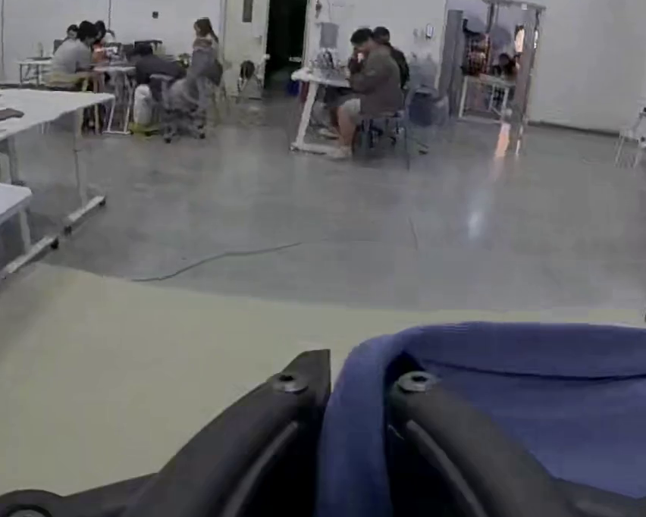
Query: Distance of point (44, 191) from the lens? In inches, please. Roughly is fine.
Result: 110
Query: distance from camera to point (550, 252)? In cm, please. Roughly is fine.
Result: 268
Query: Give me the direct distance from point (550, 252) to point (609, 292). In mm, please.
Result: 557
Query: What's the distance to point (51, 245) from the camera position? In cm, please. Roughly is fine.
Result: 217
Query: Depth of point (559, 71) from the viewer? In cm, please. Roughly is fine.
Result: 604
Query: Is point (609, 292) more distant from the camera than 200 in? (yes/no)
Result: no
